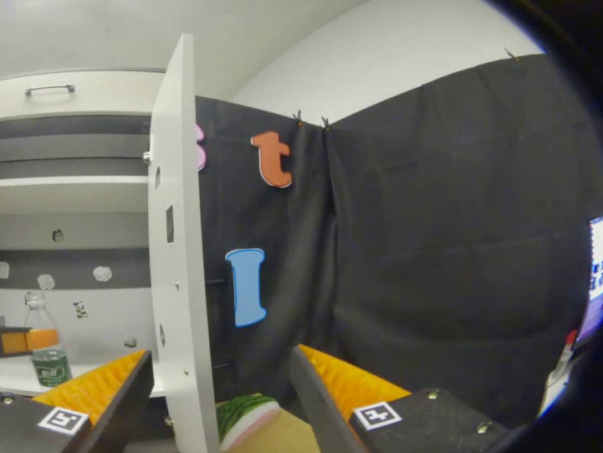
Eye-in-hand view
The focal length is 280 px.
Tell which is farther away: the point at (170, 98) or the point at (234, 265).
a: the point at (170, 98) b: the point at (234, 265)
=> b: the point at (234, 265)
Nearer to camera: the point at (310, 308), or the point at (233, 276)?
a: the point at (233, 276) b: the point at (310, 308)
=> a: the point at (233, 276)
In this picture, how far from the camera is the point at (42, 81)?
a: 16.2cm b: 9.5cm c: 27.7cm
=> c: 27.7cm
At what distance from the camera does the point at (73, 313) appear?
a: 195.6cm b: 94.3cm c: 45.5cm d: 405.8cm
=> c: 45.5cm
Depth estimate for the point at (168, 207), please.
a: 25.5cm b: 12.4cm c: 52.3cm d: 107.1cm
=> a: 25.5cm
